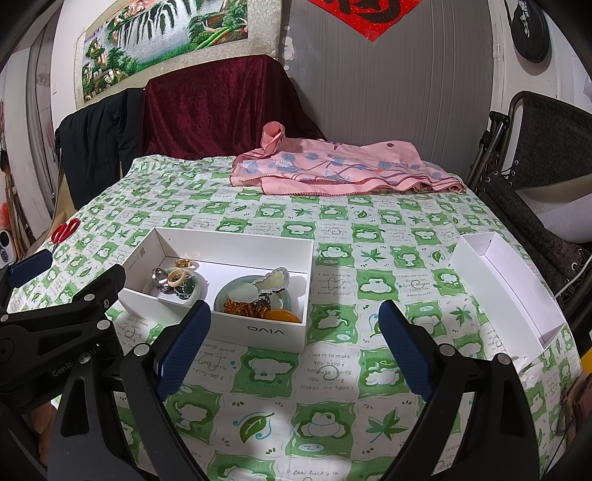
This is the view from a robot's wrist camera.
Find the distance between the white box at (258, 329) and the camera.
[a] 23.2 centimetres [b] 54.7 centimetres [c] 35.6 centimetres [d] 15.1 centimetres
[d]
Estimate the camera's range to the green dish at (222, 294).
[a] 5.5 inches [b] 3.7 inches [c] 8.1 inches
[c]
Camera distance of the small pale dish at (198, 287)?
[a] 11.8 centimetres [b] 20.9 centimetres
[b]
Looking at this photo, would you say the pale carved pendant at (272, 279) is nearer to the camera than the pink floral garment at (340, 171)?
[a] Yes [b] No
[a]
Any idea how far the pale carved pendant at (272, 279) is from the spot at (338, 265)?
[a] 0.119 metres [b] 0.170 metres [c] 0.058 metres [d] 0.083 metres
[d]
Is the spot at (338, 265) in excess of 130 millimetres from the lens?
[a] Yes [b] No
[a]
